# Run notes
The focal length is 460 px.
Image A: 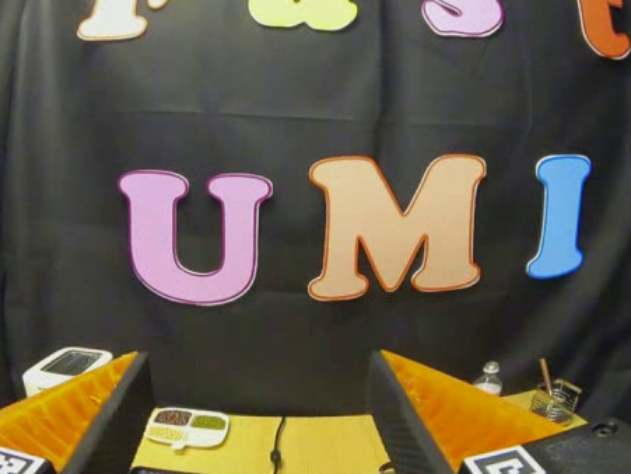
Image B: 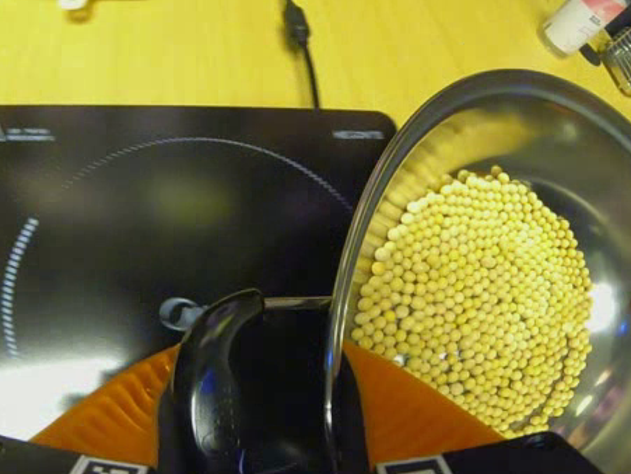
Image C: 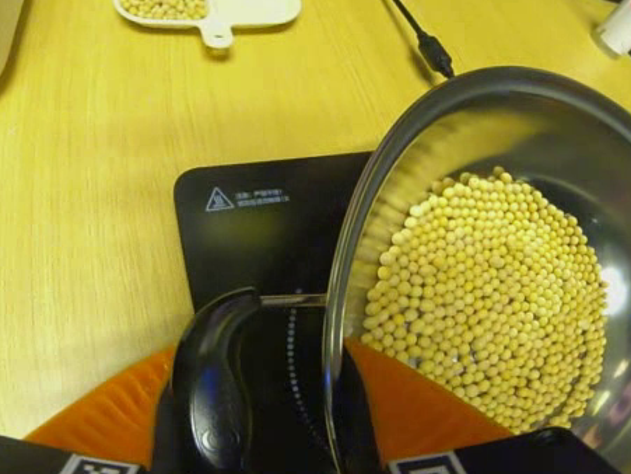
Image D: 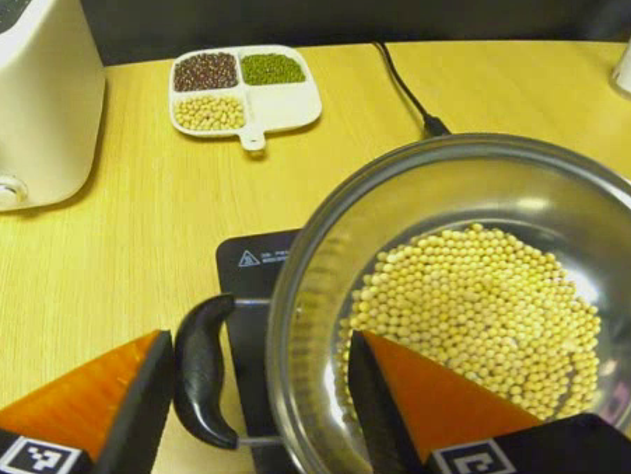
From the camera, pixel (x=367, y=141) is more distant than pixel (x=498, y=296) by 6.6 inches.
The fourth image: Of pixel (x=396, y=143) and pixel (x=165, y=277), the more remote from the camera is pixel (x=396, y=143).
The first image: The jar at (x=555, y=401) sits 29.8 inches from the camera.
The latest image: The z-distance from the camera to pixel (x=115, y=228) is 12.4 inches.
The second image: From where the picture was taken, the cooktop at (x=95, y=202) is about 7.7 inches away.
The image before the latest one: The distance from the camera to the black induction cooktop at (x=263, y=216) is 8.2 inches.
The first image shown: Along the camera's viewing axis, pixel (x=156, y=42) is 29.7 inches out.
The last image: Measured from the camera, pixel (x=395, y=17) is 18.8 inches away.
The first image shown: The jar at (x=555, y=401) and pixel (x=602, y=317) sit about 11.5 inches from each other.
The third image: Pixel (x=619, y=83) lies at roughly 18.5 inches from the camera.
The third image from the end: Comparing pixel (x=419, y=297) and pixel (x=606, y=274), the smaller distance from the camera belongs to pixel (x=419, y=297).
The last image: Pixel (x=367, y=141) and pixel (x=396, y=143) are 1.1 inches apart.
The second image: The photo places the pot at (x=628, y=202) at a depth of 8.7 inches.
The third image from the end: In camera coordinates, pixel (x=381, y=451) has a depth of 3.3 inches.
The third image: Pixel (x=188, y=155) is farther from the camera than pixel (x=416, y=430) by 5.9 inches.
